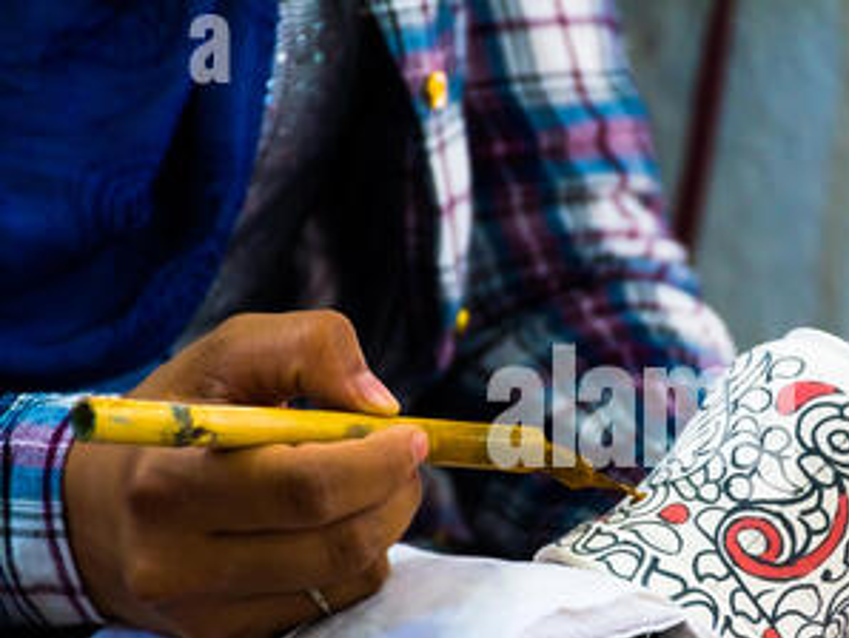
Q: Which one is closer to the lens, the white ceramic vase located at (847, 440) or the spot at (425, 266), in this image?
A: white ceramic vase located at (847, 440)
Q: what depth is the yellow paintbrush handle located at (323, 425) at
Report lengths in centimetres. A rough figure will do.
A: 64
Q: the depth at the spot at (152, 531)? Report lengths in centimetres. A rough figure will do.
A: 65
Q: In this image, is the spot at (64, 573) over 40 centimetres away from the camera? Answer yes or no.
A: yes
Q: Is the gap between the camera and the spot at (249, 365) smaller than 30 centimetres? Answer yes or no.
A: no
